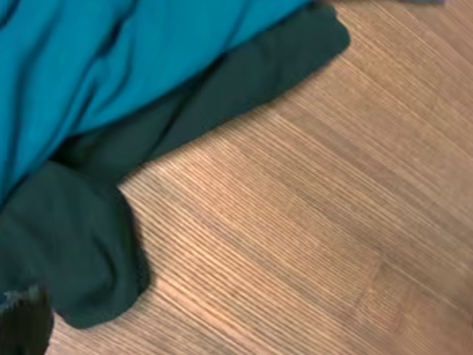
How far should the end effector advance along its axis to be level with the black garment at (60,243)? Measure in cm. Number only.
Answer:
9.6
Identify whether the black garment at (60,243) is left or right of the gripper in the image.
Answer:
left
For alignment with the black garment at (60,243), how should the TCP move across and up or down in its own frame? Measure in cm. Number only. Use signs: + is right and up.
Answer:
[-9.8, -6.2]
